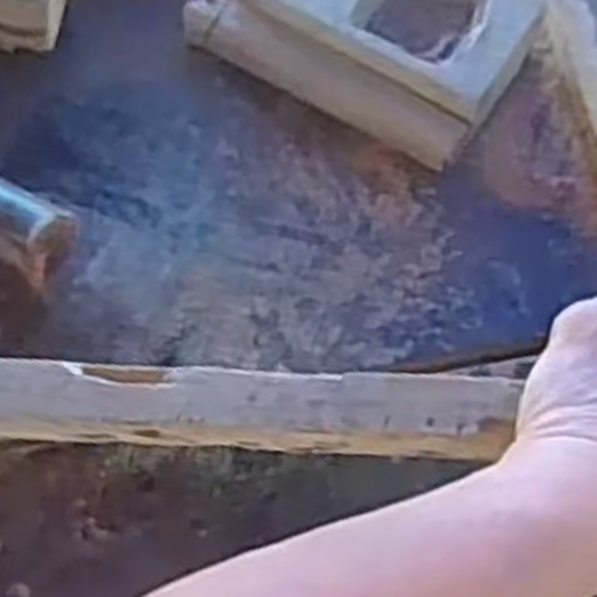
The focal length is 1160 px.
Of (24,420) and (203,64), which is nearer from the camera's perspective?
(24,420)

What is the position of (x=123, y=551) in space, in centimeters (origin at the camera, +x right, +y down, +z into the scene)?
(-6.5, 9.4, 42.1)

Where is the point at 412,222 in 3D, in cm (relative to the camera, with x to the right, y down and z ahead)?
(4.5, -3.0, 47.6)

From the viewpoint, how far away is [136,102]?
49.9 cm

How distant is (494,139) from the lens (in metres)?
0.49

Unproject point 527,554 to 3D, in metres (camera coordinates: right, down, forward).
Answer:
(0.062, 0.070, 0.316)

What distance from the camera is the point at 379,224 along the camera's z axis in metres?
0.47

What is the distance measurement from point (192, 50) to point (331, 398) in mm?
181

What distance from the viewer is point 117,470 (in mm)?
431

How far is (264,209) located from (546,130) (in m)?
0.12

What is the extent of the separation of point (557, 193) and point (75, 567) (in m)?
0.24

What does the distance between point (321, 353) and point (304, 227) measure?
0.176 ft

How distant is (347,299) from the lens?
1.517 ft

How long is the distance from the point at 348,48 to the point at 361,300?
10.0 centimetres

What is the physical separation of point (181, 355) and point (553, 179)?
167 mm

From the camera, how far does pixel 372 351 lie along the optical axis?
1.497 ft

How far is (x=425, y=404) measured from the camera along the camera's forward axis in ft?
1.32

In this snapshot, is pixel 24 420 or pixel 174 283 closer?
pixel 24 420

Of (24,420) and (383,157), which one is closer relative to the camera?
(24,420)

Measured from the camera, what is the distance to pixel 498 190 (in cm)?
48.3

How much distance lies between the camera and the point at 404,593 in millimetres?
293
